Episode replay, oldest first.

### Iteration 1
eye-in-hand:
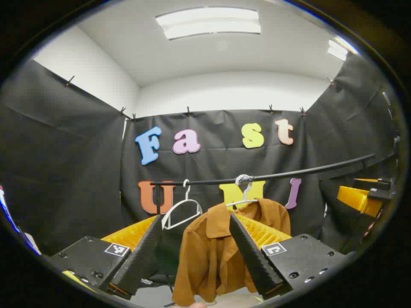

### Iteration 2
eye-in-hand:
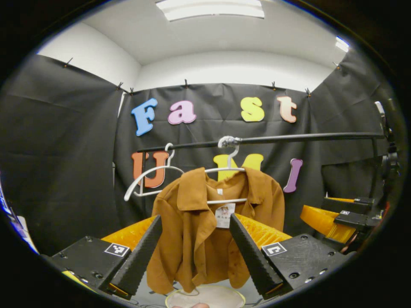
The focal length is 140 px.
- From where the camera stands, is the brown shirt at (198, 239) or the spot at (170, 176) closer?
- the brown shirt at (198, 239)
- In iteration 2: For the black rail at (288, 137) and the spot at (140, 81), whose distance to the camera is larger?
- the spot at (140, 81)
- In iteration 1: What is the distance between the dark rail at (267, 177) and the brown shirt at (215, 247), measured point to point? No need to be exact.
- 26cm
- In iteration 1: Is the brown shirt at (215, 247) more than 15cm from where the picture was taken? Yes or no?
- yes
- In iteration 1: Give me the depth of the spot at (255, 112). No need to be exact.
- 101cm
